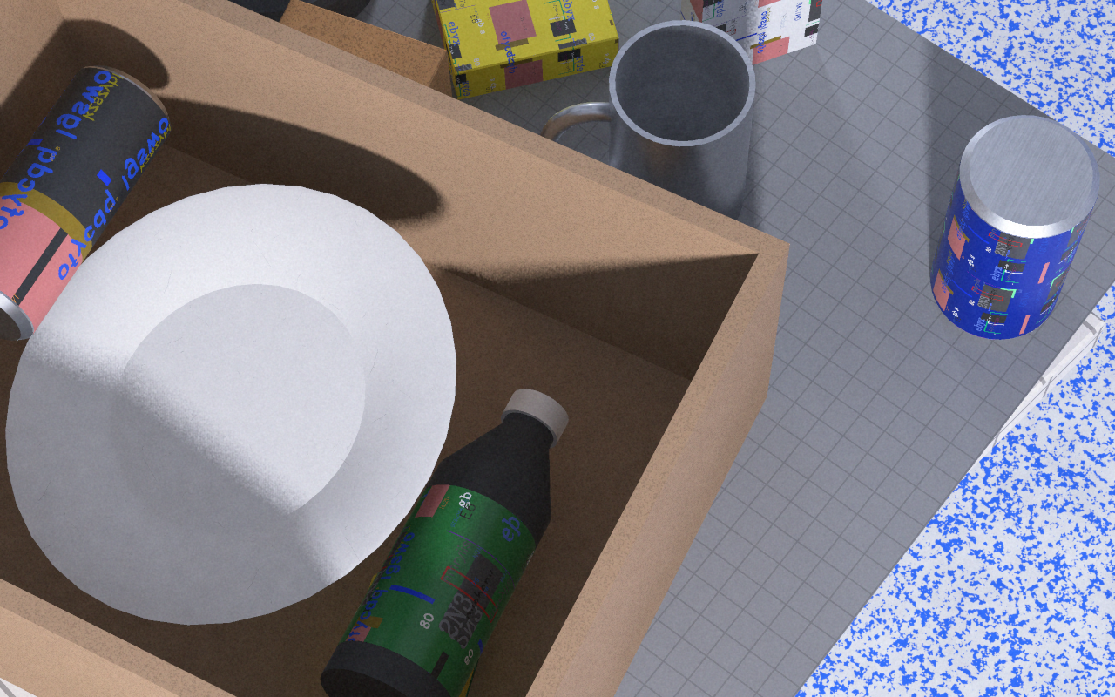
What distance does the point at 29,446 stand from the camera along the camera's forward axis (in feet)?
3.678

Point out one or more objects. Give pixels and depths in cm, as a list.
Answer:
- mug [677,104]: 125.0 cm
- bottle [454,563]: 108.3 cm

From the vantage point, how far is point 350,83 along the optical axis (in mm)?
1113

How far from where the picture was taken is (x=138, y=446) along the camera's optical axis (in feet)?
3.674

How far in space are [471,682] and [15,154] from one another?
0.355 meters

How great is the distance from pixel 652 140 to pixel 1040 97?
127.3 centimetres

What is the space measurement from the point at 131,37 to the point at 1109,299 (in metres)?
1.297

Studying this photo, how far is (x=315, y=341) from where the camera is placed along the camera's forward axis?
112.1 centimetres

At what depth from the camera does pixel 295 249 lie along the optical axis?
113.6 cm

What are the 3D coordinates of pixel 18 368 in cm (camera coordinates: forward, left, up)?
(113.7, 25.5, -0.9)

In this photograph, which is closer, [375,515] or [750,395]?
[375,515]

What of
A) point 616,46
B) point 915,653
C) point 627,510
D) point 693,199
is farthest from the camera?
point 915,653

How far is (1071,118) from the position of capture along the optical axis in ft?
7.661

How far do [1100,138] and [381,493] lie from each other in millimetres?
1418

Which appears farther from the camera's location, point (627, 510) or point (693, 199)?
point (693, 199)

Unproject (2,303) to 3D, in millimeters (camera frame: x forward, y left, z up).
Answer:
(1104, 255, 21)

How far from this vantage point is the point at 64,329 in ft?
3.751

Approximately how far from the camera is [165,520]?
3.613ft
